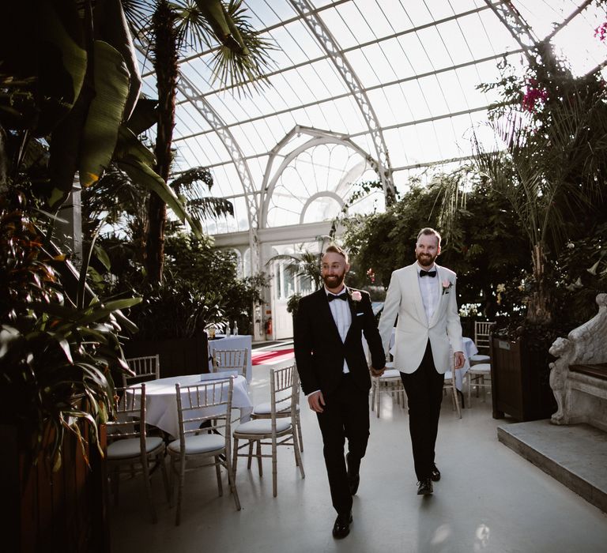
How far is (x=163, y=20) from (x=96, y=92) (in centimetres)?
446

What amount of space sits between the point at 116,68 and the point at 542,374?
15.1 ft

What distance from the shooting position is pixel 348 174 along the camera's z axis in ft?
56.9

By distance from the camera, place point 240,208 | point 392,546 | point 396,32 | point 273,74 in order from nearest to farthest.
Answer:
point 392,546, point 396,32, point 273,74, point 240,208

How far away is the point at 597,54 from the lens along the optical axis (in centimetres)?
666

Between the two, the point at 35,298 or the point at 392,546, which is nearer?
the point at 35,298

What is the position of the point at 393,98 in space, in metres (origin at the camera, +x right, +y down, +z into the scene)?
(2.50, -4.93, 14.97)

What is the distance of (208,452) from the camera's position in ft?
12.4

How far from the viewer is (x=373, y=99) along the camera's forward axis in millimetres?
15273

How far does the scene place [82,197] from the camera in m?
10.8

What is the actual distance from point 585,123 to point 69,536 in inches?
216

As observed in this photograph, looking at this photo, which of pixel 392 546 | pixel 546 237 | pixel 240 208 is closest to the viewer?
pixel 392 546

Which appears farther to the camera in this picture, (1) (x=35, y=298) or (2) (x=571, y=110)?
(2) (x=571, y=110)

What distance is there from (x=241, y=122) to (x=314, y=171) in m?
2.92

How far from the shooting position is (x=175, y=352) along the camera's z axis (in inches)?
266

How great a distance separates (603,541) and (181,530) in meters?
2.43

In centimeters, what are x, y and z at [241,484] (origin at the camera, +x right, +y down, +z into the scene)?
(-49, 163, 423)

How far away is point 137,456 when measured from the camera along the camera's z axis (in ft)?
12.3

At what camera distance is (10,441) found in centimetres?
205

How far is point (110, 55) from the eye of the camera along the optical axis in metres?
3.05

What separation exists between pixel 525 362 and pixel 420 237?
2.34 meters

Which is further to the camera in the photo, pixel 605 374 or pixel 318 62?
pixel 318 62

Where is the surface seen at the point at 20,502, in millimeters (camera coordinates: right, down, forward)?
(-1052, 841, 2010)
